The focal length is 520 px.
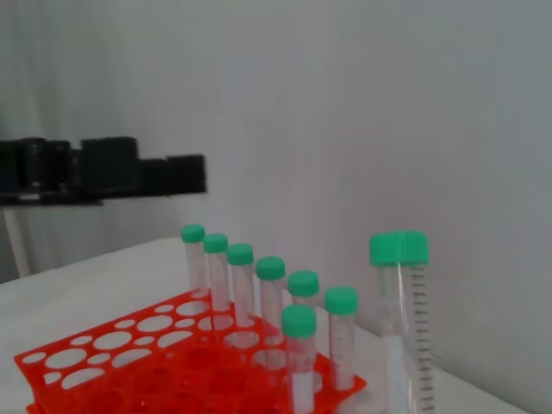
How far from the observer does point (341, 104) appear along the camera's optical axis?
1.548 ft

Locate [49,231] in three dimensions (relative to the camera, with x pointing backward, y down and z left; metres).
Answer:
(-1.241, 0.055, 0.547)

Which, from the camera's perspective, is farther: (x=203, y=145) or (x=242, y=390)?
(x=203, y=145)

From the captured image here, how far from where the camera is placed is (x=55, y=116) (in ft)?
3.334

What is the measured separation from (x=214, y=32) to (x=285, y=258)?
0.265 meters

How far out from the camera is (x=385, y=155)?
0.451 metres

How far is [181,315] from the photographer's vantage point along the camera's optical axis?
0.440 meters

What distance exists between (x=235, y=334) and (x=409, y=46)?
0.262 m

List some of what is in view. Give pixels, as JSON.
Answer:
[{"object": "tube", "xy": [404, 319]}]

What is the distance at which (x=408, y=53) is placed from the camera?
0.409m

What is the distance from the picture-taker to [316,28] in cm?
47.2

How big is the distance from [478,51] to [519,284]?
6.79 inches

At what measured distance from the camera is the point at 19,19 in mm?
1024

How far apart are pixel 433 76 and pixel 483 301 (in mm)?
181

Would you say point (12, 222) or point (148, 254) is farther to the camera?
point (12, 222)

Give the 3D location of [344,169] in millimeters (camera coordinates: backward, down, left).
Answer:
(-490, -37, -59)

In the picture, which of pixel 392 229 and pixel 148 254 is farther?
pixel 148 254

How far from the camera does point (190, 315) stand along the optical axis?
1.441 feet
